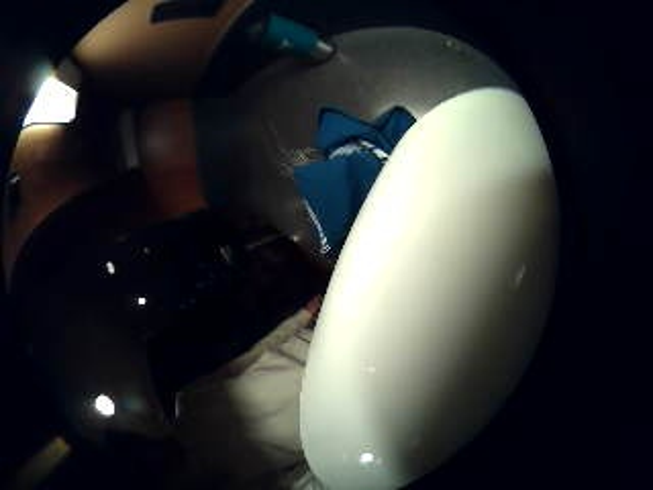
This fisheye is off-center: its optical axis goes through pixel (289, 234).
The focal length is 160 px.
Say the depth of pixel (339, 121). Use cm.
29.8 cm.
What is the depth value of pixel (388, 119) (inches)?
8.6 in.
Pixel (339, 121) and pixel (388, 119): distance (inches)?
4.5 in.
